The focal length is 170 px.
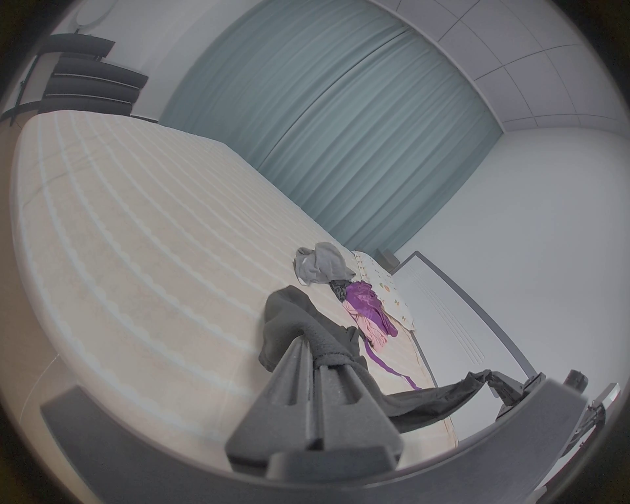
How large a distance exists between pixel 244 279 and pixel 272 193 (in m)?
0.878

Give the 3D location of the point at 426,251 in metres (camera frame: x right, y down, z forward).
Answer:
(1.034, -0.001, 1.406)

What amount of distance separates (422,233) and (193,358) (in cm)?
196.5

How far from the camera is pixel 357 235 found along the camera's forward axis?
1.779 metres

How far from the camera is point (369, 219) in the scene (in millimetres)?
1702

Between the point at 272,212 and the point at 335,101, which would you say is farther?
the point at 335,101

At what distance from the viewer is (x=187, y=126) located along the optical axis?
139.1cm

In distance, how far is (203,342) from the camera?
21.5 centimetres

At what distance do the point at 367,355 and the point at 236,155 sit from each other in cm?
158.8

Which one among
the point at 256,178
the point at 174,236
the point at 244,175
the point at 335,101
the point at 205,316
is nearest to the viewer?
the point at 205,316

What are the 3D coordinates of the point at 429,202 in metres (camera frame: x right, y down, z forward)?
(1.238, -0.534, 1.576)

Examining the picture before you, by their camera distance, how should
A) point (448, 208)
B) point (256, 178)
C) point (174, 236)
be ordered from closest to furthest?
point (174, 236)
point (256, 178)
point (448, 208)

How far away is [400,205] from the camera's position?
161.9cm

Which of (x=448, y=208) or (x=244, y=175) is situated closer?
(x=244, y=175)

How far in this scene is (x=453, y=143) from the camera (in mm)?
1293

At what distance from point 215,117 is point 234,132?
330 millimetres

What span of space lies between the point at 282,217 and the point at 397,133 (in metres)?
1.444

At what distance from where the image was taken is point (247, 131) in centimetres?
142.1

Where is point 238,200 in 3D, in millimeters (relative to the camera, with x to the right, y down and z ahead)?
(-311, -208, 640)

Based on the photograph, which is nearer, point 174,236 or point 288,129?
point 174,236

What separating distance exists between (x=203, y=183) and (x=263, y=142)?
1250 millimetres

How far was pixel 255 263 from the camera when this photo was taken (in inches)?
17.65

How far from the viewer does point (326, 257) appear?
2.015 ft
